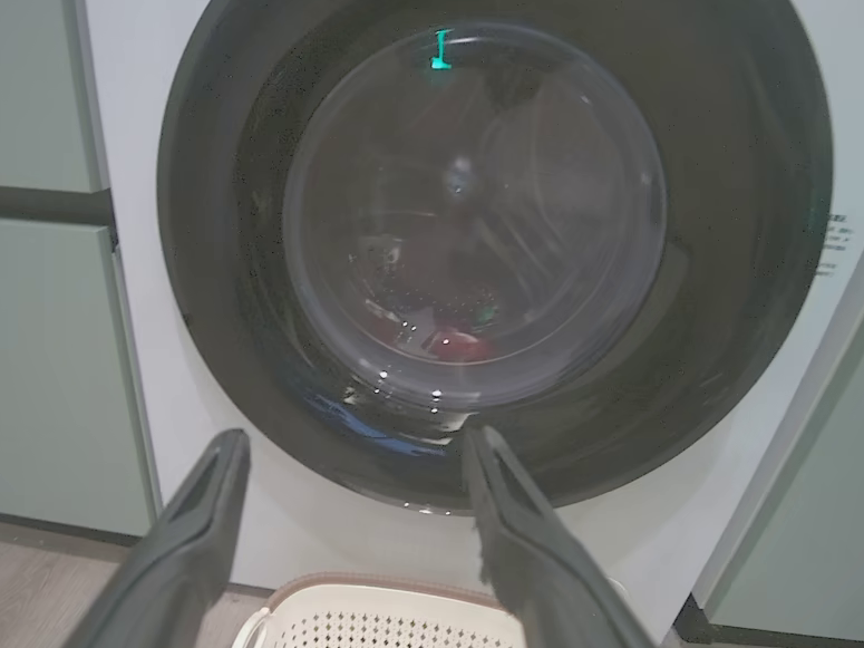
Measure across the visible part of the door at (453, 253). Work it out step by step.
Real span ~ 47.2 cm
Endpoints: (163, 253), (819, 253)
Apparent span = 819 - 163 = 656 px
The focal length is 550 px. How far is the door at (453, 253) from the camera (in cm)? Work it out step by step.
Distance = focal length * real span / apparent span = 550 * 47.2 / 656 = 39.6 cm
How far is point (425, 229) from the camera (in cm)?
45.7
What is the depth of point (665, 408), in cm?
43.5
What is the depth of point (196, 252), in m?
0.43
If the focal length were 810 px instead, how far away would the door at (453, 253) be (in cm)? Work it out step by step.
Distance = focal length * real span / apparent span = 810 * 47.2 / 656 = 58.3 cm
